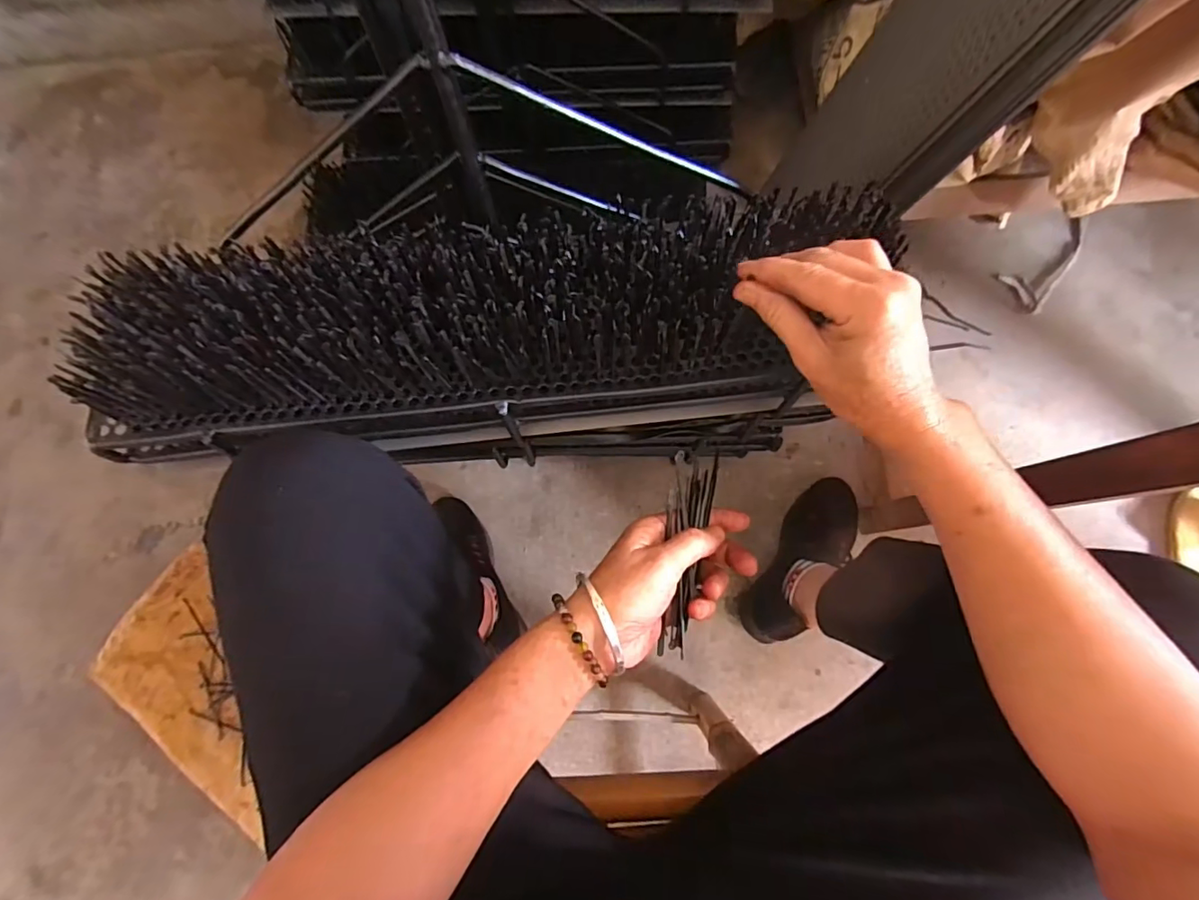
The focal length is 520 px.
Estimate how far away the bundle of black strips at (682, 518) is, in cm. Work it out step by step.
Endpoints: (697, 454), (661, 656)
Physical size ≈ 13.6 cm
Size in the image = √((697 − 661)² + (656 − 454)²) = 205 px
Depth = focal length × physical size ÷ size in the image = 520 × 13.6 ÷ 205 = 34.5 cm
